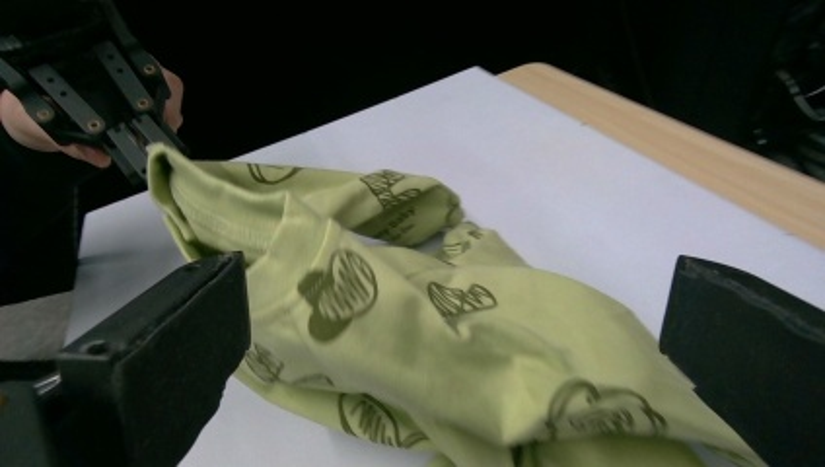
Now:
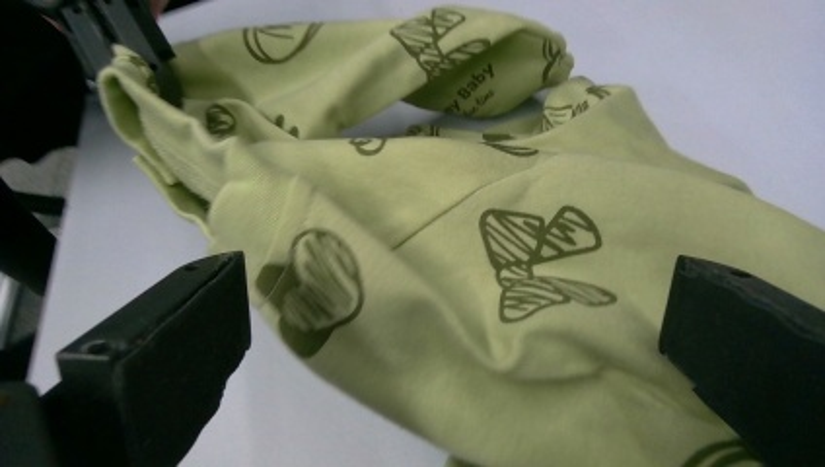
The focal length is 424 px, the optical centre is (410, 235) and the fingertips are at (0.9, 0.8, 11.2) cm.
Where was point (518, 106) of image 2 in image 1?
[429, 237]
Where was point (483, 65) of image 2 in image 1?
[408, 207]
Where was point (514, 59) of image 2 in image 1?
[429, 205]
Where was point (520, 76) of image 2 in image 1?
[432, 216]
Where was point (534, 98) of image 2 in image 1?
[441, 232]
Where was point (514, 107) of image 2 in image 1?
[426, 239]
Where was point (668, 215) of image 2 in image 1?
[532, 291]
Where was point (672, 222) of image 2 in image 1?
[534, 295]
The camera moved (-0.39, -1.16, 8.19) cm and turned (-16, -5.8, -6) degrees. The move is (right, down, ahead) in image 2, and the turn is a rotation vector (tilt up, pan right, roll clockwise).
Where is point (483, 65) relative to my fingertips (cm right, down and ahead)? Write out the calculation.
Match in image 1: (408, 207)
Lens distortion: small, but the parallax is too slight for a reliable depth
Depth by eye ≈ 19.3 cm
Right of the camera = (x − centre x) × depth / focal length = (483 − 410) × 19.3 / 424 = 3.3 cm
Down from the camera = (y − centre y) × depth / focal length = (65 − 235) × 19.3 / 424 = -7.7 cm
From the fingertips = (right, down, depth) − fingertips = (3.3, -7.7, 19.3) − (0.9, 0.8, 11.2) = (2.4, -8.5, 8.1) cm
Would the fingertips close on that exact spot? no
